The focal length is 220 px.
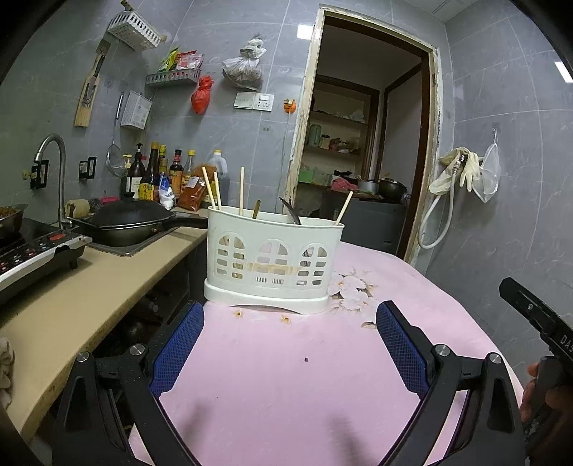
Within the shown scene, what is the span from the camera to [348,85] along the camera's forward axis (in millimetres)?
1815

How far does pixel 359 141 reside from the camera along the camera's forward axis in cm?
209.2

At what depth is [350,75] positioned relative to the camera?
1753mm

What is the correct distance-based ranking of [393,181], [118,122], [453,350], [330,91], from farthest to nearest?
[330,91]
[393,181]
[118,122]
[453,350]

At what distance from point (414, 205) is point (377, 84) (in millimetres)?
1653

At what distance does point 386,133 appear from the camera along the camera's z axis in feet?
5.808

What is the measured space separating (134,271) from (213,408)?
277 mm

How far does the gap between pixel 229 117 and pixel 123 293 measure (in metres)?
0.868

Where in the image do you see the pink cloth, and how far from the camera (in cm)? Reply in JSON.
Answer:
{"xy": [304, 376], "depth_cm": 18.6}

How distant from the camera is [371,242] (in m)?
1.418

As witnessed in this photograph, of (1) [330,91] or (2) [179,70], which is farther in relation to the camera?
(1) [330,91]

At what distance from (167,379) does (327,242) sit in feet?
0.807

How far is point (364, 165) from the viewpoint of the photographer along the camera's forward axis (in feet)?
6.763

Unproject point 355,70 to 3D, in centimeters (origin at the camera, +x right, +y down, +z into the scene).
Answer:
(71.1, -180.2, 171.8)

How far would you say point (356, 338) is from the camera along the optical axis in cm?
25.3

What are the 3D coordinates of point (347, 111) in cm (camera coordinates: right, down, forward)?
(63.8, -139.5, 200.0)

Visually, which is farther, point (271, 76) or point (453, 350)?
point (271, 76)

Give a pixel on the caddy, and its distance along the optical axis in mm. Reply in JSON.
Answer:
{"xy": [273, 259], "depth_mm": 274}

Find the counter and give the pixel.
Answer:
(82, 286)

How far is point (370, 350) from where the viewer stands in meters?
0.232
